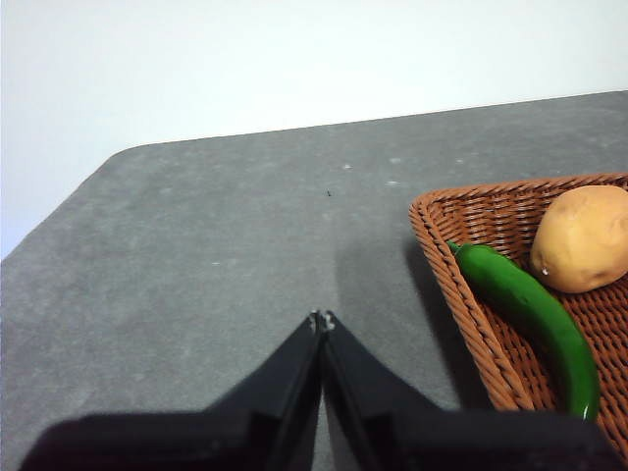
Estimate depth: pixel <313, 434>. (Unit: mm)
Approx. 111 mm
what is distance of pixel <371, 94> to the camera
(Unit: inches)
Approx. 28.9 in
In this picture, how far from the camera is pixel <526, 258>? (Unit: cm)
Approx. 34.7 cm
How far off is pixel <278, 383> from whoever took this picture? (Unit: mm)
Approx. 89 mm
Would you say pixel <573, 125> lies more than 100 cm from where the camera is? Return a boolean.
False
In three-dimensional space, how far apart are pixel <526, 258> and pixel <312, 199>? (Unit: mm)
Approx. 244 mm
